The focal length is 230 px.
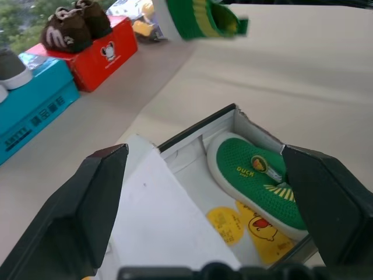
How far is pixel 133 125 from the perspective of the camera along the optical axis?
39.5 cm

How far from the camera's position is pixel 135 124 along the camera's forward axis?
39.6 centimetres

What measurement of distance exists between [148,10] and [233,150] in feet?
1.46

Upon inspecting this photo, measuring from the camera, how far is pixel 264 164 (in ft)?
0.87

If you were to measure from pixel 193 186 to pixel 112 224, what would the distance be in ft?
0.72

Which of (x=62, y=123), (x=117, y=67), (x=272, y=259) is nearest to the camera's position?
(x=272, y=259)

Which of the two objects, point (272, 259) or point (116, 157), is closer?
point (116, 157)

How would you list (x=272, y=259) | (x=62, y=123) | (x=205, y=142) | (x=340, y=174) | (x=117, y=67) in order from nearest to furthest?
(x=340, y=174) → (x=272, y=259) → (x=205, y=142) → (x=62, y=123) → (x=117, y=67)

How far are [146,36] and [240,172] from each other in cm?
44.9

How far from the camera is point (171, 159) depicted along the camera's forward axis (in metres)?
0.31

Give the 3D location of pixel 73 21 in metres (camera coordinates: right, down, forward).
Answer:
(-0.201, -0.215, 0.414)

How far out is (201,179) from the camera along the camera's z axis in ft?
1.00

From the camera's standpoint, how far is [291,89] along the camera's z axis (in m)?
0.40

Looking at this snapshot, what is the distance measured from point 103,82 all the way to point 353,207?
50.9 cm

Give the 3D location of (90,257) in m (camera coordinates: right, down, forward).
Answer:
(-0.029, 0.035, 0.069)

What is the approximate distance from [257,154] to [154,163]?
12.1 cm

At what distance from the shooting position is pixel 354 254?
0.06m

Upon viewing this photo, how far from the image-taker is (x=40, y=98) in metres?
0.40

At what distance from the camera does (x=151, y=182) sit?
0.24 metres

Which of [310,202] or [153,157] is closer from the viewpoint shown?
[310,202]

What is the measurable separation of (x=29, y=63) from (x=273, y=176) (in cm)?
45.5

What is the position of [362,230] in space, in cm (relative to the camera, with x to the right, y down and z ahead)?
(4.7, 2.4, 6.0)
